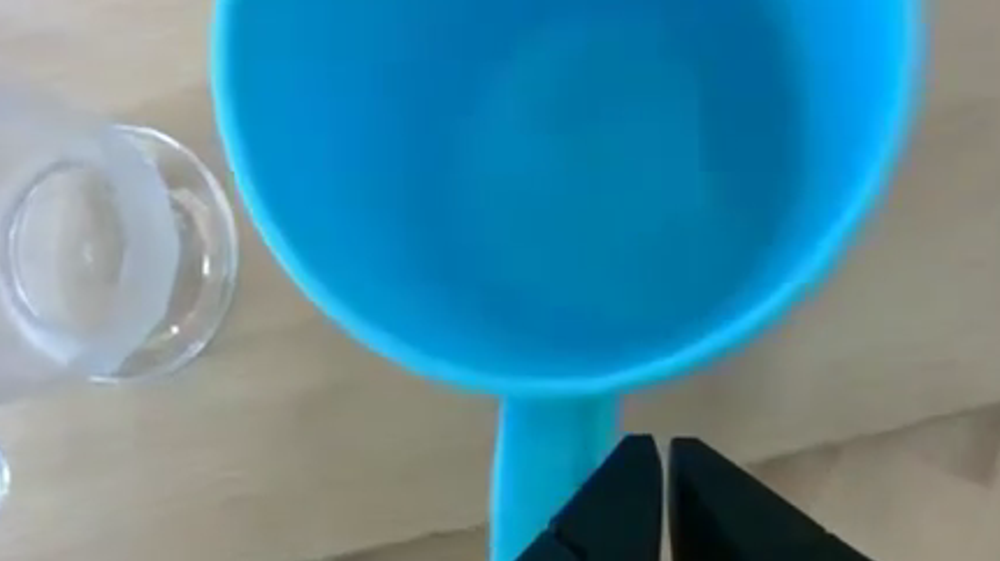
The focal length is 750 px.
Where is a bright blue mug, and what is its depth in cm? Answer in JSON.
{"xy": [564, 107], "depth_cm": 16.7}
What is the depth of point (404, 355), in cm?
10.6
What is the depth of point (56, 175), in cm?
20.9
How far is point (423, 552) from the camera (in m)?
0.242
